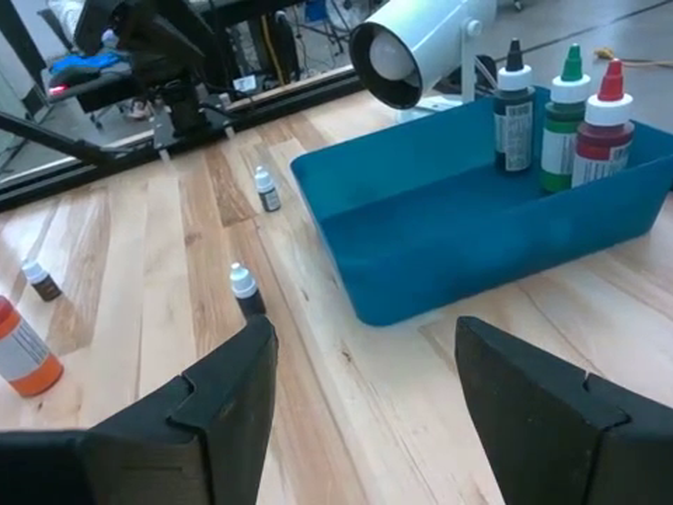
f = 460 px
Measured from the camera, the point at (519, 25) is 3901 millimeters away.
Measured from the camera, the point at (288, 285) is 386 millimeters away.
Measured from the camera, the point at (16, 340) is 316 millimeters away.
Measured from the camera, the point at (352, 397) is 282 millimeters away.
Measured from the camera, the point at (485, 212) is 412 millimeters away.
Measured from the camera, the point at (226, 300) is 386 millimeters away.
